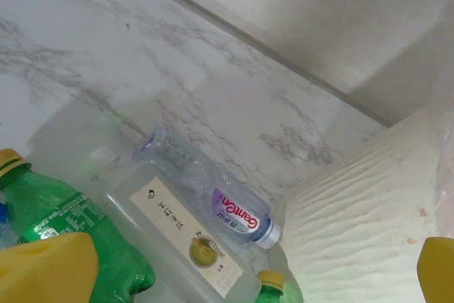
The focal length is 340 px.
Question: From the camera's perspective, if the gripper moves sideways to knock the green bottle located at 45,209 aside, is the gripper side closest to the green bottle located at 45,209 its right or left?
A) right
B) left
Answer: B

Question: Hit the green bottle located at 45,209 from its left side, as seen in the image: would it move toward the picture's middle?
A) no
B) yes
Answer: B

